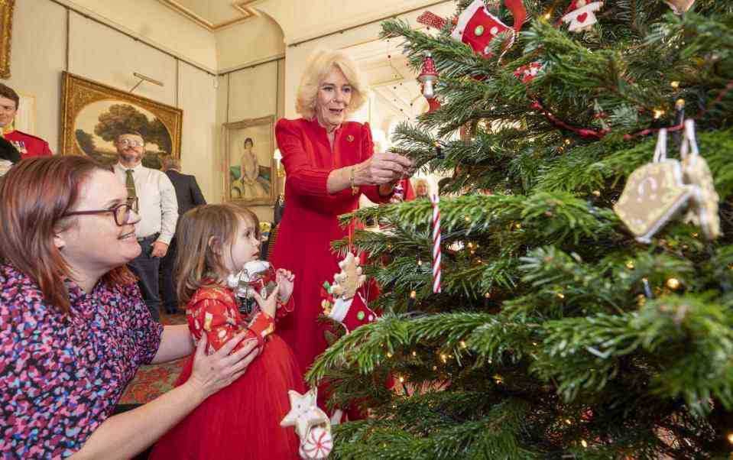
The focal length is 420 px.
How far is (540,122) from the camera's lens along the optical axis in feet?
2.74

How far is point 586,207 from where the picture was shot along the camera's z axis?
45cm

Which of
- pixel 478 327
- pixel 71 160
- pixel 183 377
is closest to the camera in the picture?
pixel 478 327

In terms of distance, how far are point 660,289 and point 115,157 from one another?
264 inches

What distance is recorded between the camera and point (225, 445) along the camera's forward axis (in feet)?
3.83

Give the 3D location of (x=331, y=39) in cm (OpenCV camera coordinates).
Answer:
(-50, -272, 598)

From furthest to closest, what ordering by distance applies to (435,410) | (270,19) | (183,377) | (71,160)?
(270,19)
(183,377)
(71,160)
(435,410)

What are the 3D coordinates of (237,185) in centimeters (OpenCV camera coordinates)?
(-220, -76, 714)

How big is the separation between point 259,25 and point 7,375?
7.10 metres

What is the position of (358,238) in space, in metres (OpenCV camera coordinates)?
(-0.02, 0.02, 0.93)

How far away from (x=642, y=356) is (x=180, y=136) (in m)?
7.15

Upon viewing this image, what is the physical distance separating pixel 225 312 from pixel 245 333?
11cm

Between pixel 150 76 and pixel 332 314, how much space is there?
21.7 feet

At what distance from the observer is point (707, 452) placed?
0.63 metres

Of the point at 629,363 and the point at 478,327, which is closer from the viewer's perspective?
the point at 478,327

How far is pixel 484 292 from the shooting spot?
65 cm

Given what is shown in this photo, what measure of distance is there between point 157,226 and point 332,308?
3.24 meters

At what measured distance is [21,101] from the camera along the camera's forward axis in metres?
4.91

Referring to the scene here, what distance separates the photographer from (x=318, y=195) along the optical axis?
1346mm

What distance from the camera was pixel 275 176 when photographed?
6762 millimetres

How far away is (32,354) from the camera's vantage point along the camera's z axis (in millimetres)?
790

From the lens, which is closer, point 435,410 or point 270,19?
point 435,410
